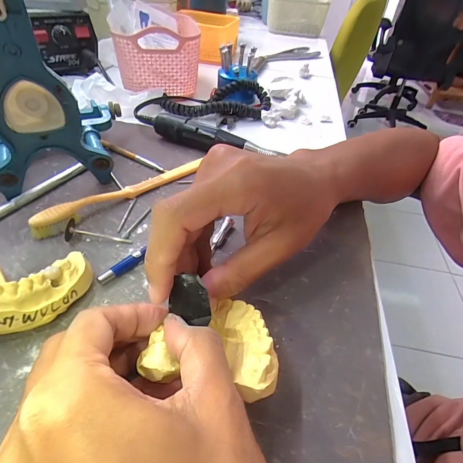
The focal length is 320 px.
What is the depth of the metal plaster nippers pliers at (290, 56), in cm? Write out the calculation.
Edges: (252, 68), (319, 51)
Physical size across the line of sight ≈ 15.1 cm
Apparent size = √((319 - 252)² + (68 - 51)²) = 69 px
Distance from the camera = focal length · physical size / apparent size = 320 · 15.1 / 69 = 70.0 cm
